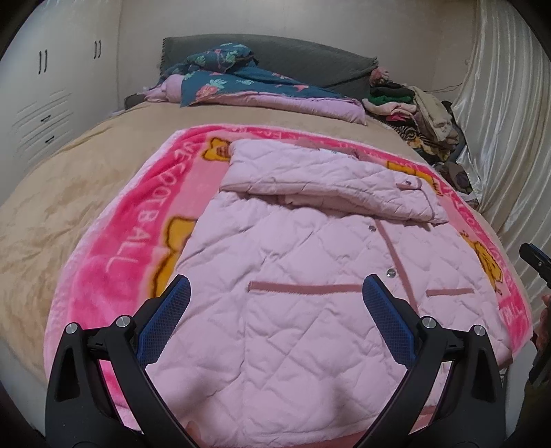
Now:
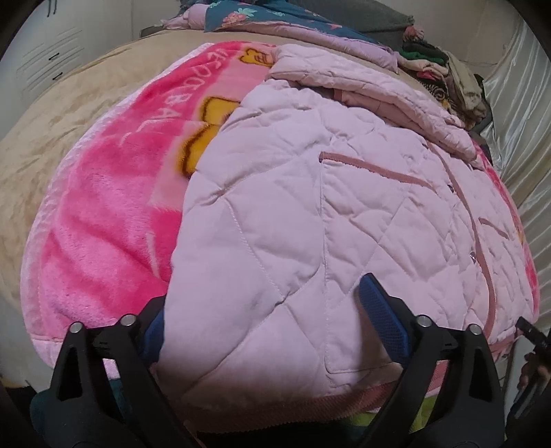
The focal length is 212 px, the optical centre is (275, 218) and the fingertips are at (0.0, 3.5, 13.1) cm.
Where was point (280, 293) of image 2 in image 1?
[210, 391]
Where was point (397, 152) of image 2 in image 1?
[330, 256]
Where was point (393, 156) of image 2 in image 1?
[323, 264]
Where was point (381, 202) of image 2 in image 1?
[293, 323]
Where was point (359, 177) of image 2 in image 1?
[276, 304]
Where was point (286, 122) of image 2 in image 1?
[224, 256]
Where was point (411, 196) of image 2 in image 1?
[329, 307]
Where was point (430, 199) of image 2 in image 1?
[349, 304]
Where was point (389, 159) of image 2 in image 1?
[317, 270]
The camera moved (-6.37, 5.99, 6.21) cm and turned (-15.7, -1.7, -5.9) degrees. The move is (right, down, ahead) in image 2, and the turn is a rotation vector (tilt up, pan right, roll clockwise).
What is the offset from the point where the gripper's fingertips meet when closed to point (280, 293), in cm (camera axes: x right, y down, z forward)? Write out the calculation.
In image 1: (210, 391)
Lens distortion: too large to triangulate
Depth by eye ≈ 10.3 cm
Right of the camera ≈ 0.3 cm
Down from the camera ≈ 3.8 cm
Offset = (right, down, depth) − fingertips = (0.3, 3.8, 10.3) − (0.0, 3.5, 13.1) = (0.3, 0.3, -2.8) cm
Between the fingers? maybe
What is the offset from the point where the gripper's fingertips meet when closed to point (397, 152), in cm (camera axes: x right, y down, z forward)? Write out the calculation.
In image 1: (330, 256)
Lens distortion: too large to triangulate
Depth by eye ≈ 21.1 cm
Right of the camera ≈ 14.4 cm
Down from the camera ≈ -7.8 cm
Offset = (right, down, depth) − fingertips = (14.4, -7.8, 21.1) − (0.0, 3.5, 13.1) = (14.4, -11.3, 8.0) cm
Between the fingers? no
